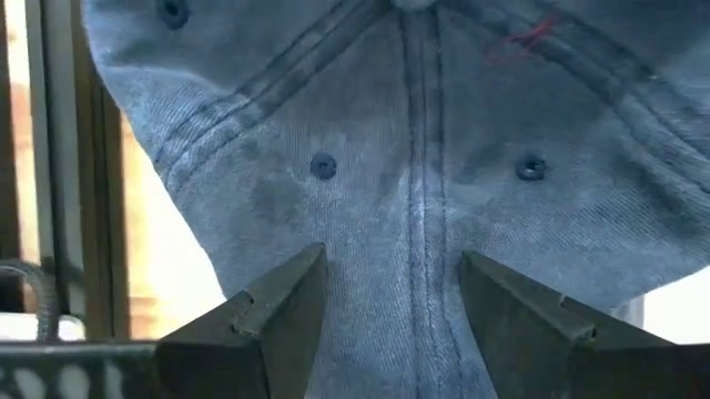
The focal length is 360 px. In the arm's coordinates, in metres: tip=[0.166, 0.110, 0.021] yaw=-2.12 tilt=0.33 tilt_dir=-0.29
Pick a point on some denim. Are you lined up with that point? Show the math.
Denim: at (361, 82)
Where the gripper would land: (391, 262)
Gap right in the picture: about -0.009 m
Gap up in the picture: about 0.059 m
Picture right, in the arm's axes = (cos(yaw), sin(yaw)) = (cos(-2.12), sin(-2.12)) = (-0.522, -0.853)
Picture up, in the arm's axes = (-sin(yaw), cos(yaw)) = (0.853, -0.522)
Move = gap right * picture right + gap up * picture up = -0.009 * (-0.522, -0.853) + 0.059 * (0.853, -0.522) = (0.055, -0.023) m
New position = tip + move = (0.166, 0.110) + (0.055, -0.023) = (0.221, 0.087) m
Length of the move = sqrt(0.055^2 + (-0.023)^2) = 0.060 m
Lined up (within 0.02 m)? 0.060 >= 0.02, so no
